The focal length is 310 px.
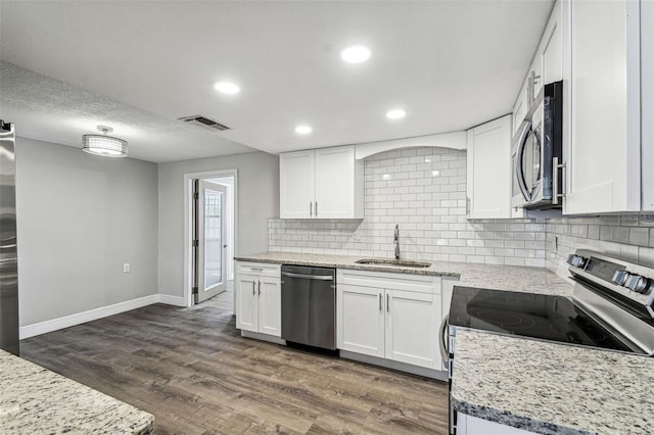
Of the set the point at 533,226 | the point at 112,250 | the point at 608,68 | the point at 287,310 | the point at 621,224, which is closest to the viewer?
the point at 608,68

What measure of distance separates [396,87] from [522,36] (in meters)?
0.73

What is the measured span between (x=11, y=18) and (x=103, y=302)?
13.6 feet

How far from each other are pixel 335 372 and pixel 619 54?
108 inches

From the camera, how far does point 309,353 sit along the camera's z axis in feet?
10.3

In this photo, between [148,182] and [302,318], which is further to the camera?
[148,182]

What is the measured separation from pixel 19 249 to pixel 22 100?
193 cm

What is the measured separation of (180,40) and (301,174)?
2240 mm

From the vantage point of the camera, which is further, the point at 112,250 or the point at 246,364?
the point at 112,250

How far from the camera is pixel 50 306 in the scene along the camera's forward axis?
382cm

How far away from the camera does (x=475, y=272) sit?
2521mm

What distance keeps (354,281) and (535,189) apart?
195 cm

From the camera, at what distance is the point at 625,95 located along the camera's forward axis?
70 centimetres

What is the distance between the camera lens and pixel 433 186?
321 centimetres

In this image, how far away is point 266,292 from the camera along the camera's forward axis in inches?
133

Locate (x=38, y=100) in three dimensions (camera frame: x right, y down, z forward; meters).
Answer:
(-2.39, -0.97, 2.56)

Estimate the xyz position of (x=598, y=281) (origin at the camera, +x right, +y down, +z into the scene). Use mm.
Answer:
(1124, 265, 1281)

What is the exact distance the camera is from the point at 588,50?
2.99 ft

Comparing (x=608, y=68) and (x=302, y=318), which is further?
(x=302, y=318)

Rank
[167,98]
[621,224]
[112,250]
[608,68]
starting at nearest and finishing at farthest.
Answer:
[608,68]
[621,224]
[167,98]
[112,250]

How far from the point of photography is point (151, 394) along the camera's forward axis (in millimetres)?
2414

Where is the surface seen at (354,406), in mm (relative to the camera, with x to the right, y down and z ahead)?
(197, 1376, 2244)

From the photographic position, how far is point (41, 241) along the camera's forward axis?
3.73 meters
